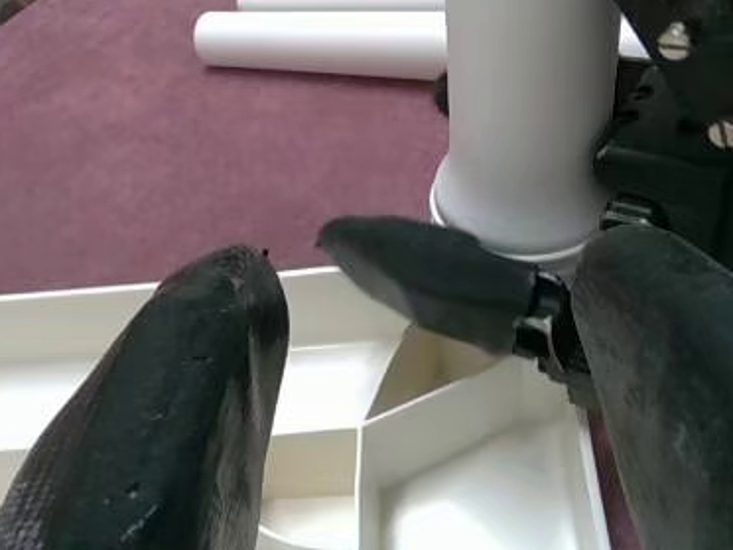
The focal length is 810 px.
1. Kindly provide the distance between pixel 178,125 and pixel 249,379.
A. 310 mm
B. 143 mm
A.
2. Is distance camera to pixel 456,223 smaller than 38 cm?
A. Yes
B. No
A.
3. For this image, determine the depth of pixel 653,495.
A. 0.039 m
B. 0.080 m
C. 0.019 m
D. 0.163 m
B.
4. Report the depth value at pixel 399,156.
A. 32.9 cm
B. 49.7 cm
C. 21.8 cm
A.
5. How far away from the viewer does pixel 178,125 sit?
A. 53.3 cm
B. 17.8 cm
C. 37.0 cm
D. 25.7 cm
C.
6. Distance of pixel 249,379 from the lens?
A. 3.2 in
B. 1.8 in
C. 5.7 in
A.
